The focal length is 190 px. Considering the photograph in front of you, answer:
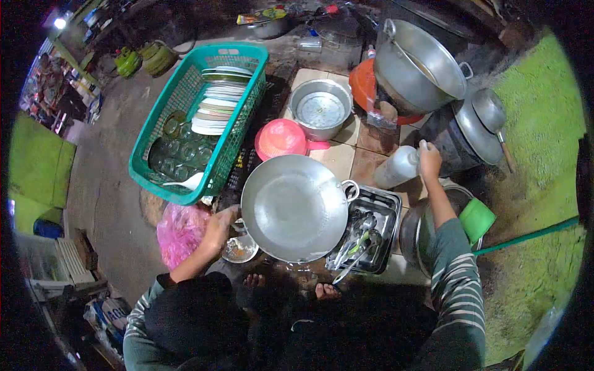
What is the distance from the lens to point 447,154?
0.551m

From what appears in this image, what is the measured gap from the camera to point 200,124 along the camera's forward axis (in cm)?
56.4

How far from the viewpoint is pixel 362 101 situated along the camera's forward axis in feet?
2.076

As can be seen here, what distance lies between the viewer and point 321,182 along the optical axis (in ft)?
1.806

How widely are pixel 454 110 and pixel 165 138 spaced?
1016mm

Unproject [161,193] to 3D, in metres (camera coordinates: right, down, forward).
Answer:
(-0.424, 0.038, 0.464)

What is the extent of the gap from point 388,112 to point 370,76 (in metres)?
0.227

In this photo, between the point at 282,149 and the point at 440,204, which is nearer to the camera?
the point at 440,204

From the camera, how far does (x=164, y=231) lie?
0.588 metres

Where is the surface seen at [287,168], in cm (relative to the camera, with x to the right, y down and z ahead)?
(-4.0, -3.7, 54.5)

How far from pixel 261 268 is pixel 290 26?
1306 mm

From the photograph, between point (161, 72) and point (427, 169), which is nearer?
point (427, 169)

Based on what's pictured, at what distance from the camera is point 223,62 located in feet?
2.215

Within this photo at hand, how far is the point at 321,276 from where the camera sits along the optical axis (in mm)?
683

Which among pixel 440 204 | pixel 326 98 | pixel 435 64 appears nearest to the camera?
pixel 440 204

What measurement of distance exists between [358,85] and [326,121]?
0.195 meters

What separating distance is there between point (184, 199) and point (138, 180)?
23.2 centimetres

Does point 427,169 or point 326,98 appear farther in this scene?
point 326,98

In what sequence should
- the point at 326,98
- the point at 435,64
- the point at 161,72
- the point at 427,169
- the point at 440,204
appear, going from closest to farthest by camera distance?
the point at 440,204 → the point at 427,169 → the point at 435,64 → the point at 326,98 → the point at 161,72

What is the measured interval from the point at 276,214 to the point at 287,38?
99.1 centimetres

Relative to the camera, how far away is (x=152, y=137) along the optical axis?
0.572 metres

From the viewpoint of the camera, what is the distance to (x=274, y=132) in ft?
2.160

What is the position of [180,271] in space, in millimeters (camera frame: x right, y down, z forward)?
(-235, 177, 287)
